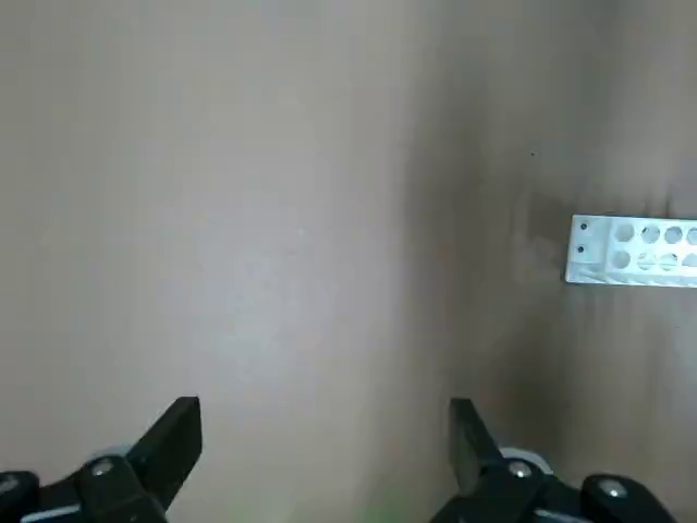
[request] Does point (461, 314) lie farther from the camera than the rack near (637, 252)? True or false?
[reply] True
